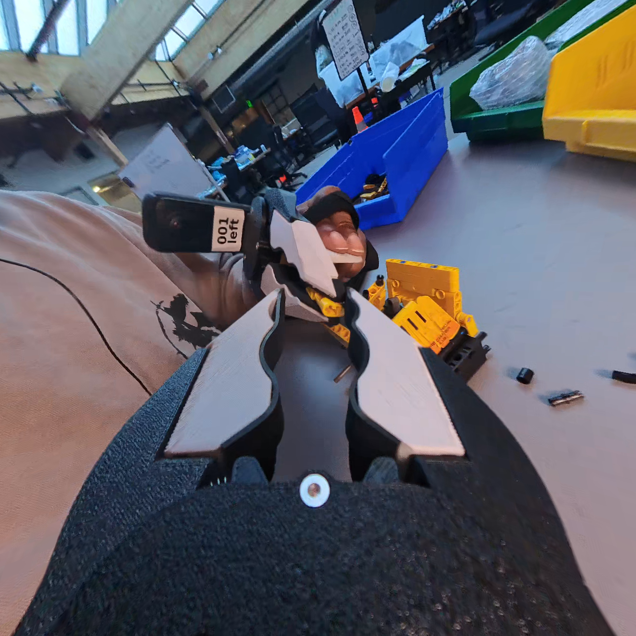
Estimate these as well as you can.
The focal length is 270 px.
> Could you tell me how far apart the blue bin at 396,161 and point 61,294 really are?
41.4 cm
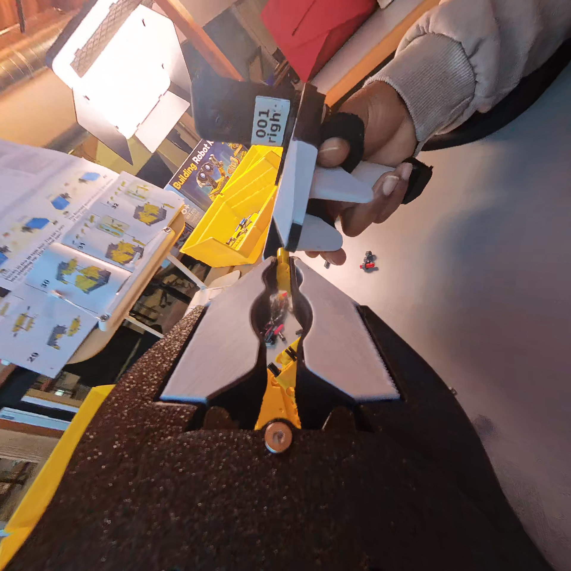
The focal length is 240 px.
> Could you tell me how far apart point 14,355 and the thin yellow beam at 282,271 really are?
43.4 cm
